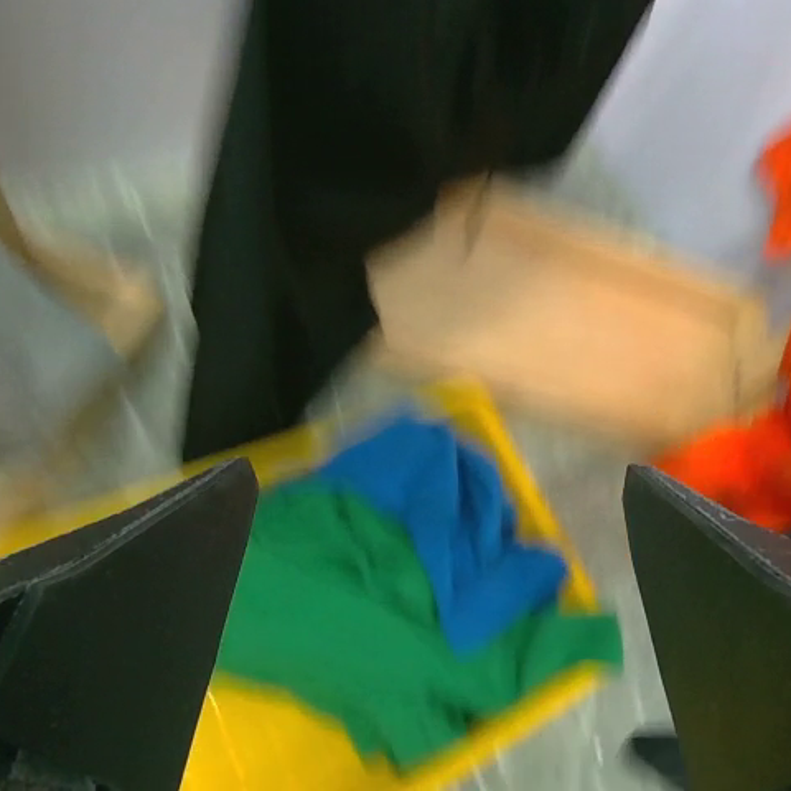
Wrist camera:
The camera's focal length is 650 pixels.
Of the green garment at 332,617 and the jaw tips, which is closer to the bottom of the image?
The green garment at 332,617.
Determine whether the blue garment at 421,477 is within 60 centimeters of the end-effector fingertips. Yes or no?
Yes.
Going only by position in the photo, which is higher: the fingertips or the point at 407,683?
The fingertips.
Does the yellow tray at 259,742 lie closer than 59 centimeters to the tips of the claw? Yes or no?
Yes.
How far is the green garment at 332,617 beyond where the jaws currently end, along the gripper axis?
Approx. 7.5 centimeters.
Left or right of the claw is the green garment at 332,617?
Left.
